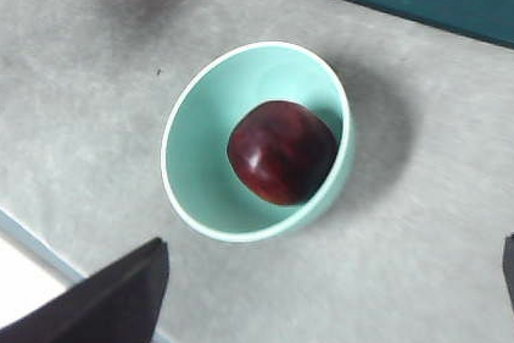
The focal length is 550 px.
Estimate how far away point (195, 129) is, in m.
0.350
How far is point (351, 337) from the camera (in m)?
0.309
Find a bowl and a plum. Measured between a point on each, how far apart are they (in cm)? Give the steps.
Bowl: at (197, 148), depth ≈ 34.7 cm
Plum: at (283, 151), depth ≈ 30.4 cm
Gap in the image plane ≈ 5.8 cm
Depth gap = 34.7 - 30.4 = 4.3 cm
Straight-line distance = √(gap in the image plane² + depth gap²) = √(5.8² + 4.3²) = 7.2 cm
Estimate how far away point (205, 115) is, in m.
0.356
